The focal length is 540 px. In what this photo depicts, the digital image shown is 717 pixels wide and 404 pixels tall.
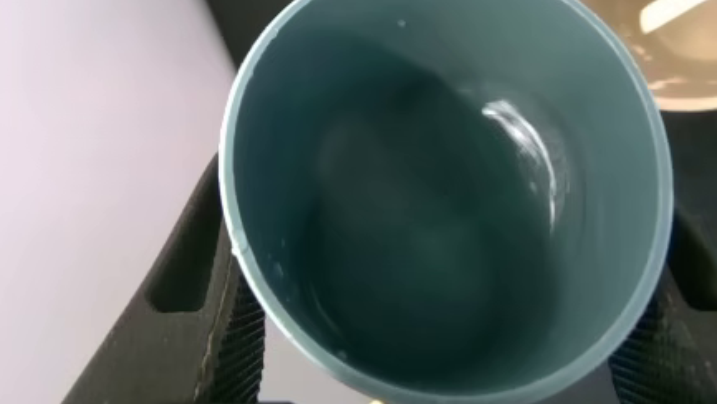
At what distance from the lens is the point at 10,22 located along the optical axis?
0.984 ft

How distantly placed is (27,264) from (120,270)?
4.2 centimetres

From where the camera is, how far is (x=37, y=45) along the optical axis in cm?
30.3

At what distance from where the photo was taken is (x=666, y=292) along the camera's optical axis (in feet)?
0.272

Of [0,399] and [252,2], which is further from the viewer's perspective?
[252,2]

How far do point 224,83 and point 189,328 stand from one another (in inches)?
12.52

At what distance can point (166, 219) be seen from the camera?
310 mm

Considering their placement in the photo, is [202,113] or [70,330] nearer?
[70,330]

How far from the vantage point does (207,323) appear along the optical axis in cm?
8.0

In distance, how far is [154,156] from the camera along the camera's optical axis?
0.320 meters

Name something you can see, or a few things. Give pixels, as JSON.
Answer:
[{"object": "teal cup", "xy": [441, 184]}]

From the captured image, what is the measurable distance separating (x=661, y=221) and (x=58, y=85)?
31.7 centimetres

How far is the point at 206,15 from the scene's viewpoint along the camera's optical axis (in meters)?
0.386

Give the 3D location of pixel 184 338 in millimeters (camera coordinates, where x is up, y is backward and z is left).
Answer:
(-19, -78, 25)

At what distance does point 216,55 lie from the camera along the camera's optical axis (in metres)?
0.377

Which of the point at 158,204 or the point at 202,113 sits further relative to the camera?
the point at 202,113

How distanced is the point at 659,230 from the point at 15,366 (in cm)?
26.5

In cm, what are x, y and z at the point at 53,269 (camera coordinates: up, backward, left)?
(-3.3, -26.6, 14.9)
